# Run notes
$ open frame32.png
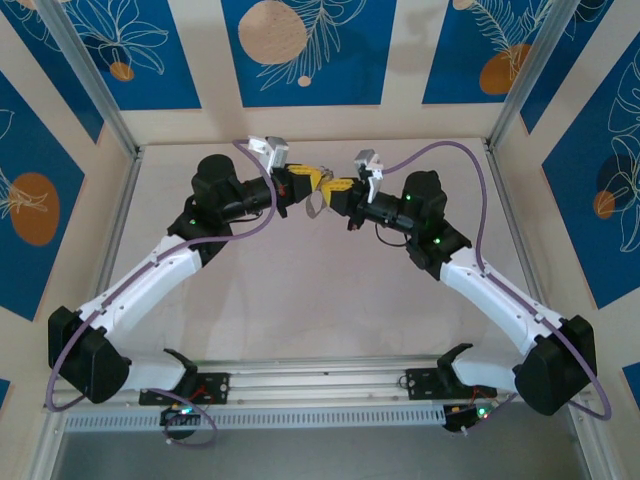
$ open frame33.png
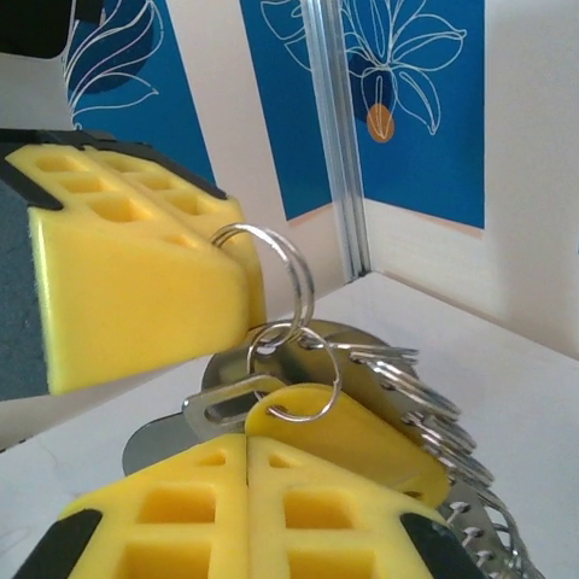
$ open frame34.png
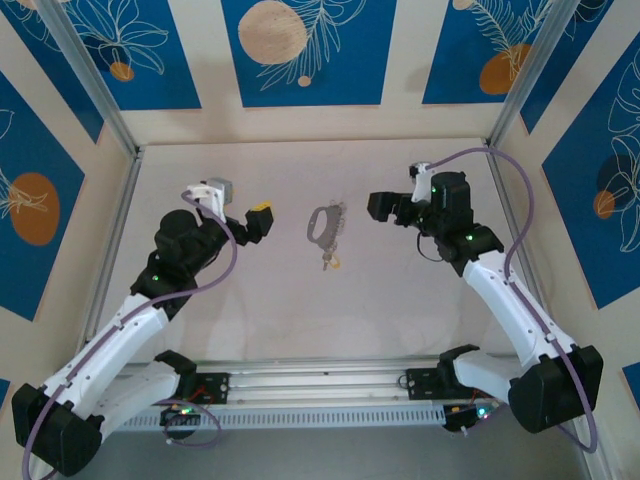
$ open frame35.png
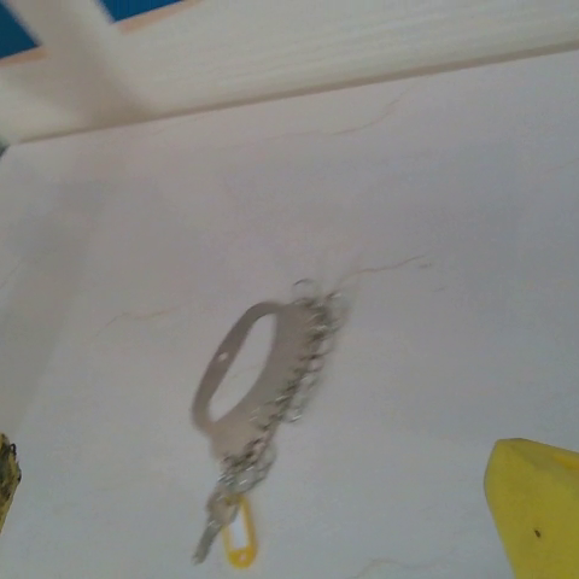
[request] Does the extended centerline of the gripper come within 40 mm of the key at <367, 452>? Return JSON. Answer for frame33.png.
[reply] {"answer": true}
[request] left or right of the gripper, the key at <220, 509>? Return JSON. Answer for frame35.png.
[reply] {"answer": "left"}
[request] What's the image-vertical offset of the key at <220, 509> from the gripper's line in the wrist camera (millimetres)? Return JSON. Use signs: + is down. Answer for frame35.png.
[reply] {"down_mm": 225}
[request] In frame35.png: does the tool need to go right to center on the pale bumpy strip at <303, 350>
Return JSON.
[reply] {"answer": true}
